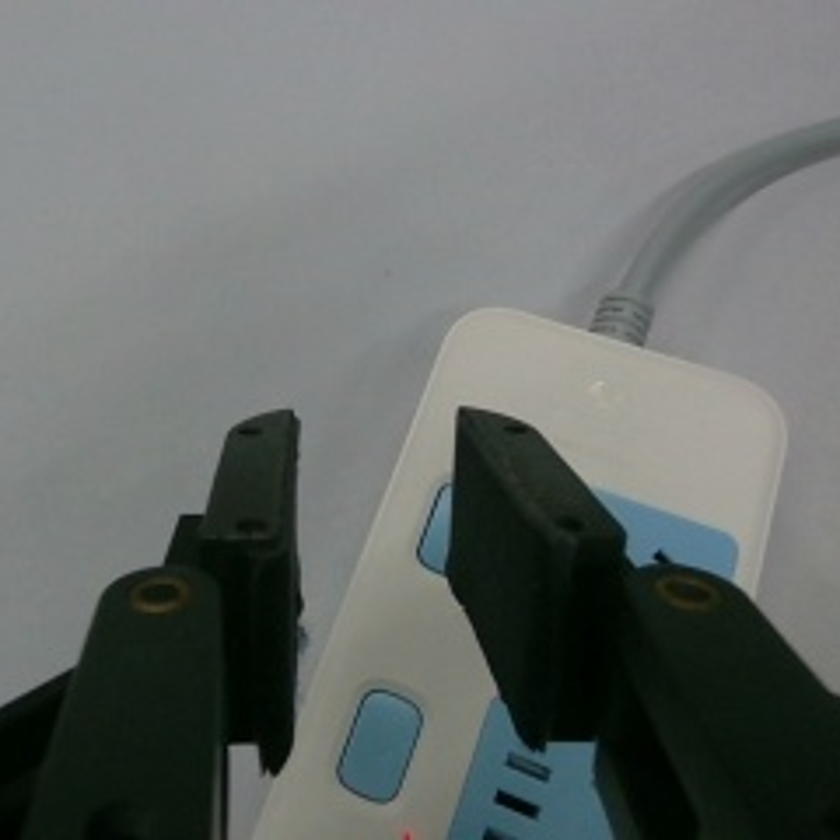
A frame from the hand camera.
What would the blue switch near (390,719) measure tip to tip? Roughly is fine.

Roughly 2 centimetres at its longest.

